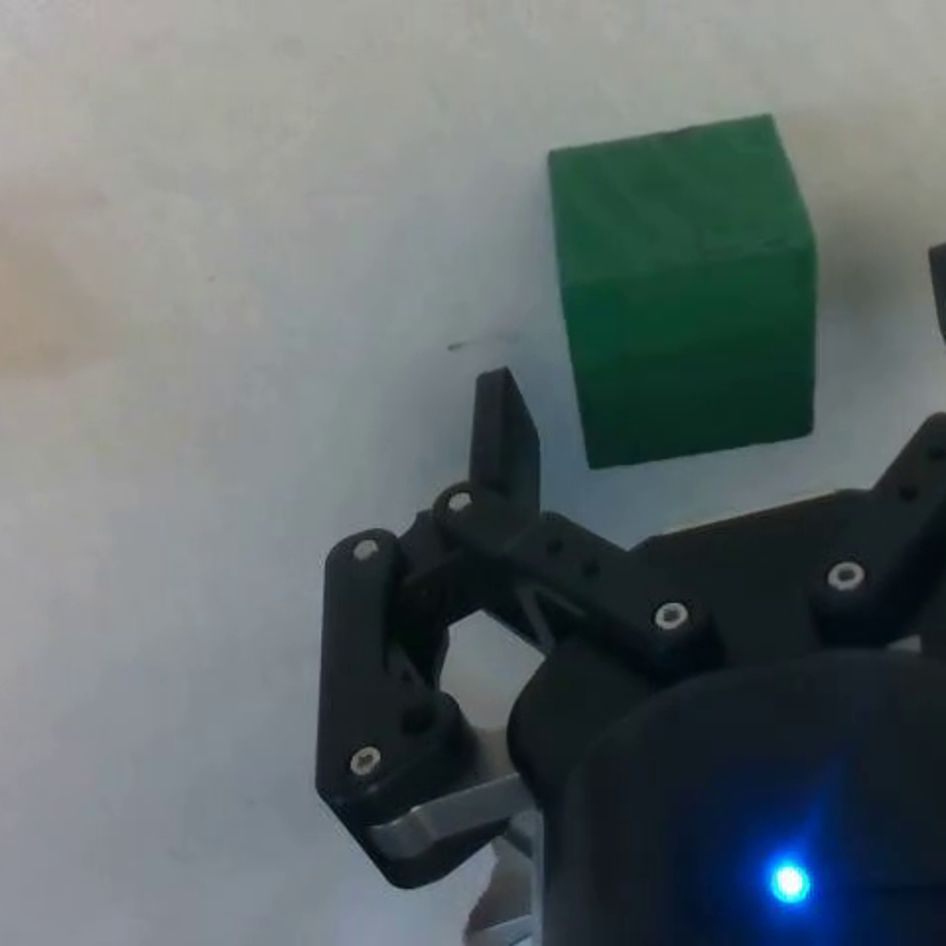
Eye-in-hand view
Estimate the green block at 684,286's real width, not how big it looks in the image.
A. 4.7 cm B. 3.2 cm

A

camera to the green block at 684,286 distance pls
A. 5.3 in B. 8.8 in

B

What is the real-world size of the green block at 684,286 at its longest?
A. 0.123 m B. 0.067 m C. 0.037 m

B

